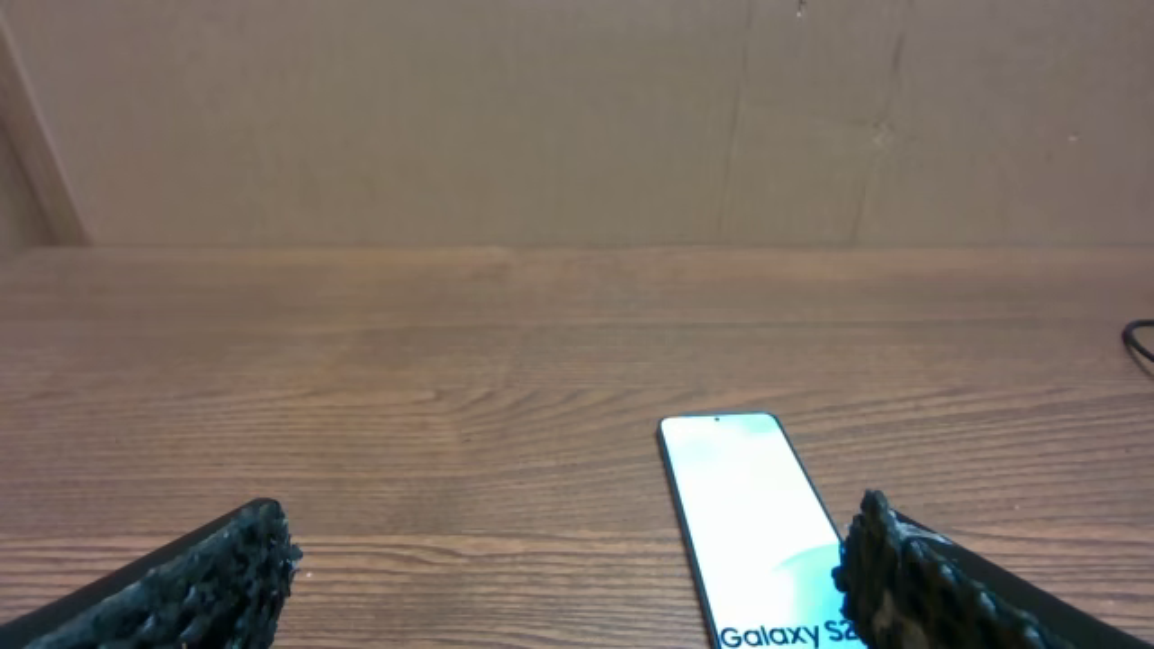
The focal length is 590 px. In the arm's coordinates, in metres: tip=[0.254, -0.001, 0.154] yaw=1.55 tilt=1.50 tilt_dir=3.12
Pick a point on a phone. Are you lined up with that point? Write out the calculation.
Phone: pixel (763, 541)
Spot straight below the gripper: below the image
Offset right in the image ≈ 0.094 m
Offset up in the image ≈ 0.128 m
Image right, in the arm's axes = (cos(yaw), sin(yaw)) = (cos(1.55), sin(1.55)) = (0.021, 1.000)
Image up, in the arm's axes = (-sin(yaw), cos(yaw)) = (-1.000, 0.021)
Move = offset right × image right + offset up × image up = 0.094 × (0.021, 1.000) + 0.128 × (-1.000, 0.021) = (-0.126, 0.097) m
Target = tip + move = (0.254, -0.001) + (-0.126, 0.097) = (0.128, 0.096) m
Distance to move = √((-0.126)² + 0.097²) = 0.159 m
Lined up (within 0.02 m)? 0.159 ≥ 0.02, so no
